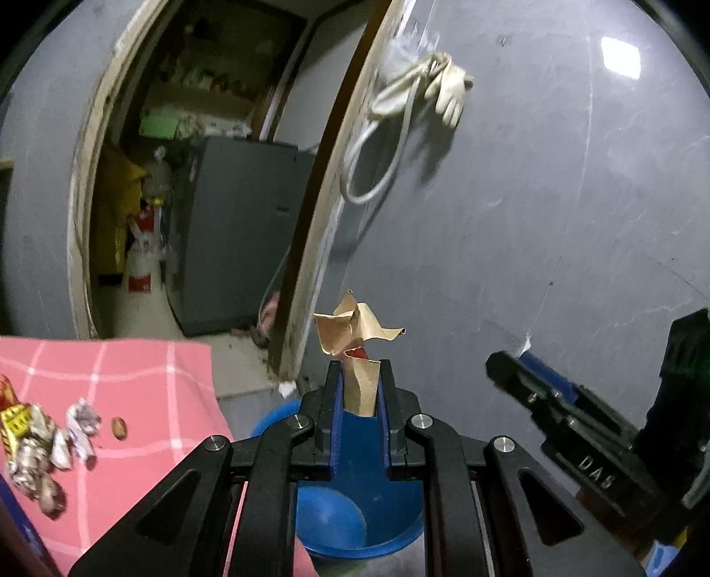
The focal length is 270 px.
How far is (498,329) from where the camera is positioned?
0.558m

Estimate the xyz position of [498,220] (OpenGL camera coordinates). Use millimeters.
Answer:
(326, 180, -547)

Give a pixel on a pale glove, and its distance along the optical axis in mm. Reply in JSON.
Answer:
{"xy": [448, 89], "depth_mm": 502}

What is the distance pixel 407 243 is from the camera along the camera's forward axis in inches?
29.25

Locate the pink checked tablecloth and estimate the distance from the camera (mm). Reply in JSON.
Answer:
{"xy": [147, 386], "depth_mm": 214}

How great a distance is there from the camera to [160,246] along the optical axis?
1.208 m

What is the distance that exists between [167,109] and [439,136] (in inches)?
65.37

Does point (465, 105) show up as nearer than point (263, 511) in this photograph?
No

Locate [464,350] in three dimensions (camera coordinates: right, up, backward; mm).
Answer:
(263, -125, -621)

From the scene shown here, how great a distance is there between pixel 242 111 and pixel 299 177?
993mm

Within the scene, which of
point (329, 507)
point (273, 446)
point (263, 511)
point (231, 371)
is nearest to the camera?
point (263, 511)

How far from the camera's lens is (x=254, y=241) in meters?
1.053

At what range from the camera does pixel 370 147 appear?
747 millimetres

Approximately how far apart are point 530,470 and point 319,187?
2.823ft

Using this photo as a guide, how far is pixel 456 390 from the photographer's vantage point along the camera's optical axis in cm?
63.3

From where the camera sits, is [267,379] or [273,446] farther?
[267,379]

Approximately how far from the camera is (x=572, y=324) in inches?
17.01

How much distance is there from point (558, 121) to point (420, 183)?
42.9 cm

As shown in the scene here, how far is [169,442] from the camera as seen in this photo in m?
0.168
